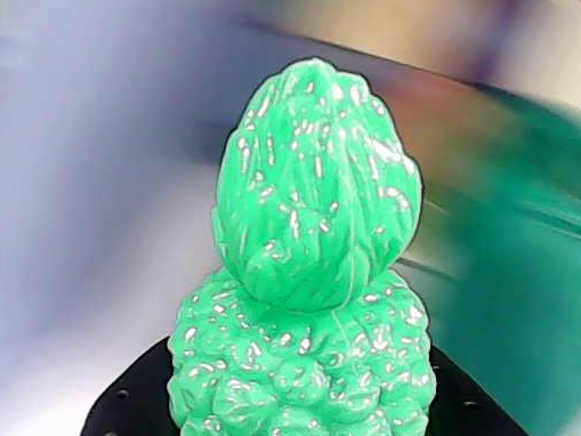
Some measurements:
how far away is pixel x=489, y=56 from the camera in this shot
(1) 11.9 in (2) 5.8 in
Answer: (1) 11.9 in
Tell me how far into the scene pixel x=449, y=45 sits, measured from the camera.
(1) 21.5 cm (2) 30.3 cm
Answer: (2) 30.3 cm
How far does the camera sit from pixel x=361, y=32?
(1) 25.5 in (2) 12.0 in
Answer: (2) 12.0 in
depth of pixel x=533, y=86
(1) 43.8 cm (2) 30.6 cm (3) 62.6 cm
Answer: (2) 30.6 cm
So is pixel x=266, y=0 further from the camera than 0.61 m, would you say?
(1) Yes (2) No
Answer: (2) No
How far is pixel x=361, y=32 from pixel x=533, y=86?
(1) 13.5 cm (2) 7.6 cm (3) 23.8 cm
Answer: (2) 7.6 cm
